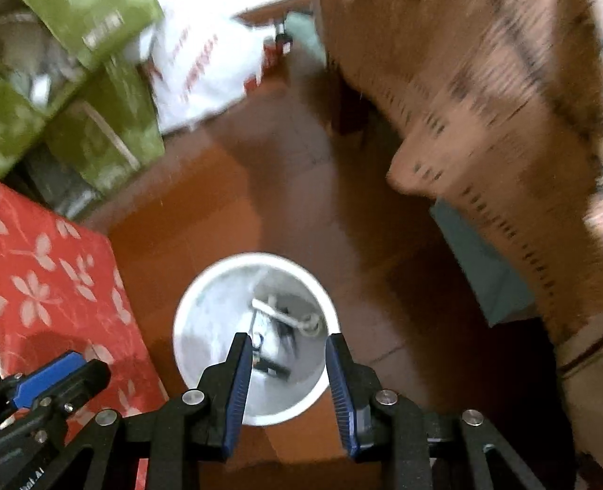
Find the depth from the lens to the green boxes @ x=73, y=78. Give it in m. About 0.271m
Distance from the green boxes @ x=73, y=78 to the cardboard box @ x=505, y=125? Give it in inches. About 19.5in
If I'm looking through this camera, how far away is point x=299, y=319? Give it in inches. About 17.1in
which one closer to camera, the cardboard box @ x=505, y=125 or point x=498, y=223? The cardboard box @ x=505, y=125
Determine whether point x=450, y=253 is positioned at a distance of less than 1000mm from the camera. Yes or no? Yes
